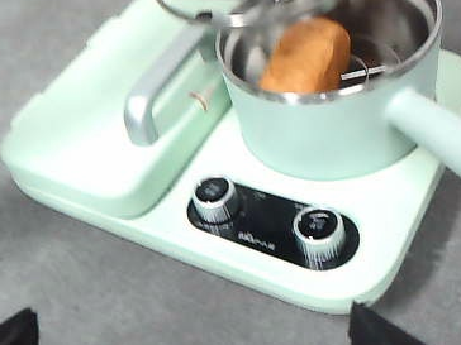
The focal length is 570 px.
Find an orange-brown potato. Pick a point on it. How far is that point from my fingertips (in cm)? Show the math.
Where the fingertips would meet: at (197, 325), depth ≈ 12.3 cm
Orange-brown potato: at (310, 57), depth ≈ 39.5 cm
Ahead = object depth - fingertip depth = 39.5 - 12.3 = 27.2 cm
Right of the fingertips ≈ 8.1 cm
Down from the fingertips ≈ -12.1 cm
Distance = sqrt(ahead^2 + right^2 + down^2) = sqrt(27.2^2 + 8.1^2 + (-12.1)^2) = 30.9 cm
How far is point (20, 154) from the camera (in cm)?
49.5
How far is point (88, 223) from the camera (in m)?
0.502
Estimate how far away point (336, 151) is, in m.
0.397
